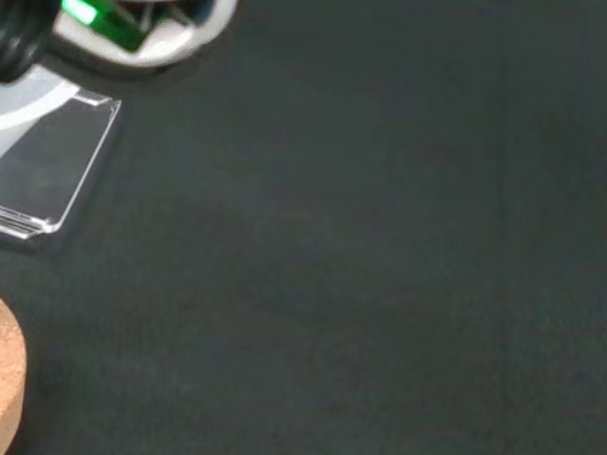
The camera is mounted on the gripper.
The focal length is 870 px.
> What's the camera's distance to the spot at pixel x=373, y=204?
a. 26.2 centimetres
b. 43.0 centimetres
b
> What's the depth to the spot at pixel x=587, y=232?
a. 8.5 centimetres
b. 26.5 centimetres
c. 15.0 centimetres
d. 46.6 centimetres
d
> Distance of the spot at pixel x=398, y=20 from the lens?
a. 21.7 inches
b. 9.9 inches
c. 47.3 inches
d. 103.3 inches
a
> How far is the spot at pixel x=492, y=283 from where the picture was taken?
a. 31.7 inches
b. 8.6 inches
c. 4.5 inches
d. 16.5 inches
d
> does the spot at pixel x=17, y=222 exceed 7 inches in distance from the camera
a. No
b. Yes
b
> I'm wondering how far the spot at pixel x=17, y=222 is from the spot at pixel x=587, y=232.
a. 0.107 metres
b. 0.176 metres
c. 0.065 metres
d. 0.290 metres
d
